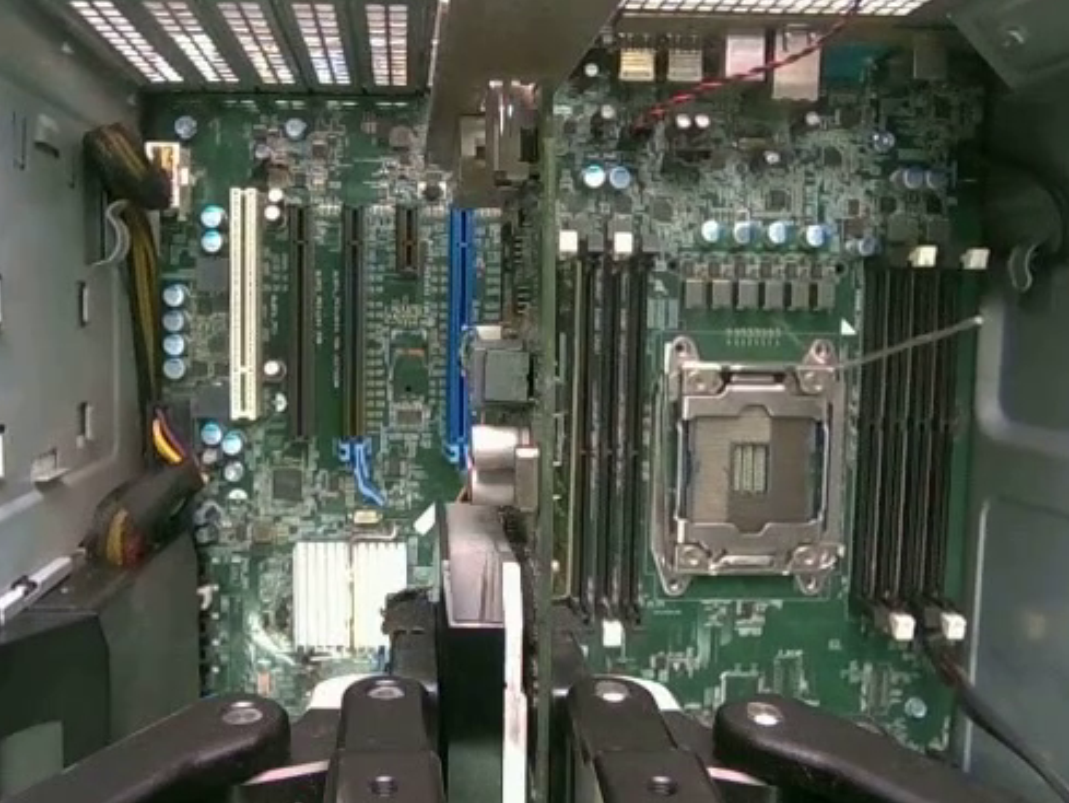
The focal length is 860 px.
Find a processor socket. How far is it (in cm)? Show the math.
Pixel: (750, 436)
Edges: (746, 574), (751, 364)
Apparent span = √((751 − 746)² + (574 − 364)²) = 210 px
Actual span ≈ 8.3 cm
Distance from the camera = focal length × actual span / apparent span = 860 × 8.3 / 210 = 34.0 cm
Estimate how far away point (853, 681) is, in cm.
34.9
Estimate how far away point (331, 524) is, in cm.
33.8
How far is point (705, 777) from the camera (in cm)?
8.6
